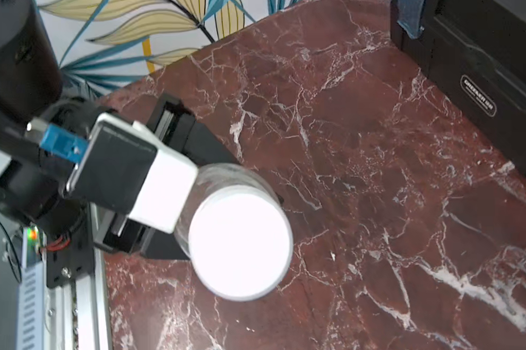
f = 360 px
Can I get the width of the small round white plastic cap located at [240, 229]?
3.7 cm
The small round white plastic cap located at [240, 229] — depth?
12.8 cm
